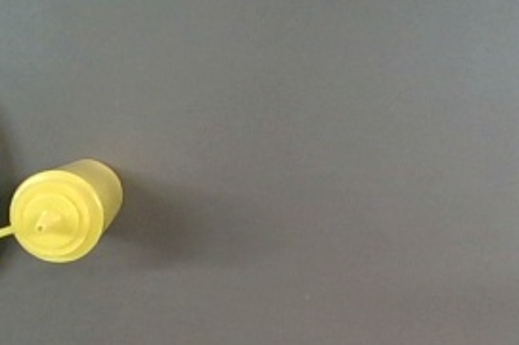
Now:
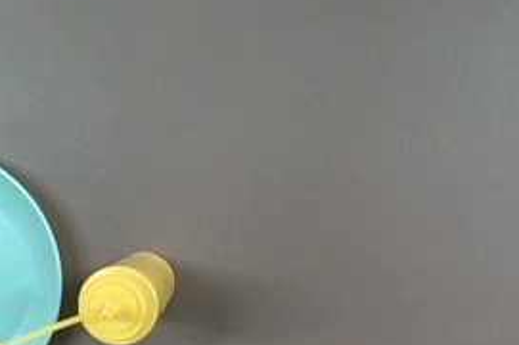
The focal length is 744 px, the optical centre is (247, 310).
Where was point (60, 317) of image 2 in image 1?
out of view
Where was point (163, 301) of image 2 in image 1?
[109, 215]
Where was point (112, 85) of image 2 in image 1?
out of view
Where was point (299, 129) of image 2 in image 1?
[267, 25]
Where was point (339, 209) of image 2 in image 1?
[308, 120]
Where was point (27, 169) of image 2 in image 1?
out of view
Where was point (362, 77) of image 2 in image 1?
out of view
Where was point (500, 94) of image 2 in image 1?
out of view
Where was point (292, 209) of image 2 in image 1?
[255, 118]
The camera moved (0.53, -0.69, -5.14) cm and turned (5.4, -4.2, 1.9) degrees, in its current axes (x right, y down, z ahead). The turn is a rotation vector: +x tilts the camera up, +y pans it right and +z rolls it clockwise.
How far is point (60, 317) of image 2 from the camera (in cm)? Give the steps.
Match in image 1: out of view, so can't triangulate
Depth ≈ 58.5 cm
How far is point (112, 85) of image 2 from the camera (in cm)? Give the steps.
Match in image 1: out of view, so can't triangulate
Depth ≈ 55.8 cm
